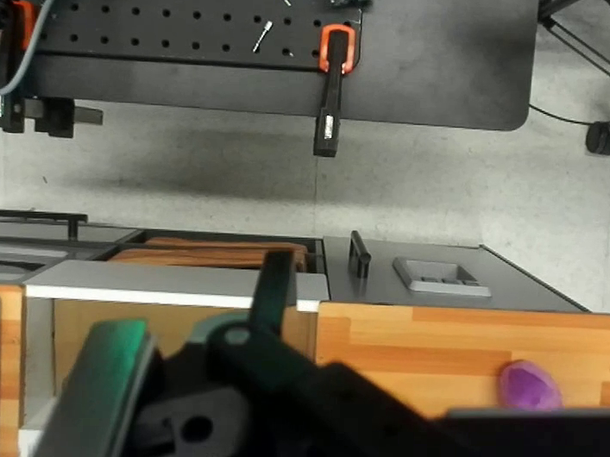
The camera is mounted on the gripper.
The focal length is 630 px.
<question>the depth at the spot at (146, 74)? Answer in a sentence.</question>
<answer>The camera is separated from the spot at (146, 74) by 54.9 centimetres.</answer>
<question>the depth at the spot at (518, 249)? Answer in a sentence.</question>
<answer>The camera is separated from the spot at (518, 249) by 127.1 centimetres.</answer>
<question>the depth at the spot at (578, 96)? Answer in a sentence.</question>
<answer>The camera is separated from the spot at (578, 96) by 122.6 centimetres.</answer>
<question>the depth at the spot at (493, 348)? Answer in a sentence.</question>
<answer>The camera is separated from the spot at (493, 348) by 71.8 centimetres.</answer>
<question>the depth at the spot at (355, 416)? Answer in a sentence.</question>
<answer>The camera is separated from the spot at (355, 416) by 8.7 centimetres.</answer>
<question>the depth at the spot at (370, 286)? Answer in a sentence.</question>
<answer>The camera is separated from the spot at (370, 286) by 82.2 centimetres.</answer>
